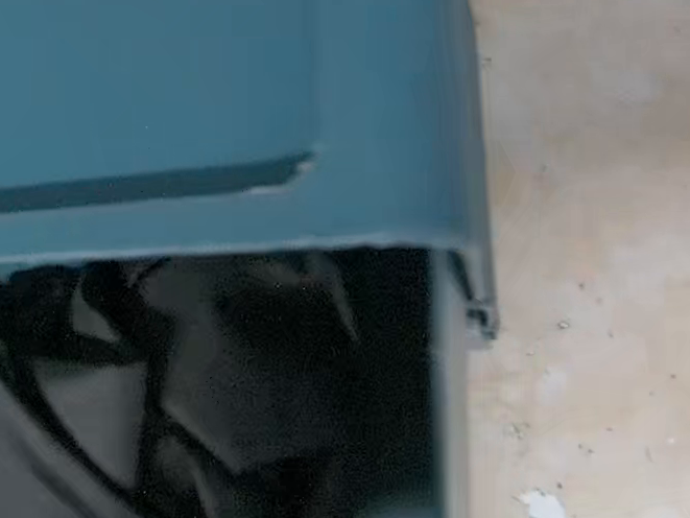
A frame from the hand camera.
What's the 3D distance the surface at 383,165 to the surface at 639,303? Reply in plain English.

Roughly 0.233 metres in a straight line.

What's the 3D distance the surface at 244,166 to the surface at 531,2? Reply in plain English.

Roughly 0.258 metres in a straight line.

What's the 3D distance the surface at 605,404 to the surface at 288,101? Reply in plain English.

Roughly 0.233 metres in a straight line.

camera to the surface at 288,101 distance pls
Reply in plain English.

I'd estimate 0.079 metres.

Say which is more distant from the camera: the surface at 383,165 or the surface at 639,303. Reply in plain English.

The surface at 639,303 is farther.

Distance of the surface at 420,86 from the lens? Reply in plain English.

Roughly 0.075 metres from the viewpoint.

